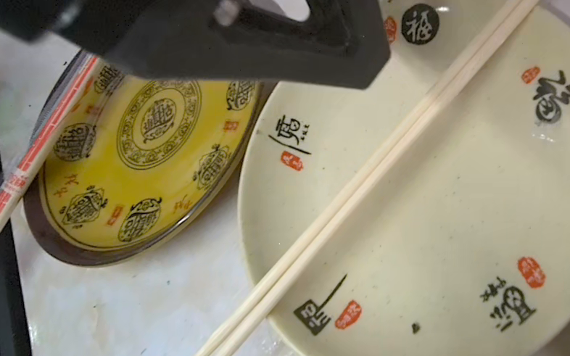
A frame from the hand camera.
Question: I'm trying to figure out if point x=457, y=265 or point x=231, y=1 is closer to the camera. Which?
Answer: Point x=231, y=1.

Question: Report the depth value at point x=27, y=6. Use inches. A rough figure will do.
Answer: I'd say 3 in.

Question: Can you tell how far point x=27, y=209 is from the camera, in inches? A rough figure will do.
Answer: Roughly 11 in.

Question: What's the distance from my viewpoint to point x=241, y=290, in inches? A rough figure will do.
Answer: Point x=241, y=290 sits about 9 in away.

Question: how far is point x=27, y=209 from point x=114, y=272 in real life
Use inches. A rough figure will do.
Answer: About 2 in apart.

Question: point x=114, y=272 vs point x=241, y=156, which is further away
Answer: Point x=114, y=272 is more distant.

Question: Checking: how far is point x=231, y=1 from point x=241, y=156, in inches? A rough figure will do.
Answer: Roughly 5 in.

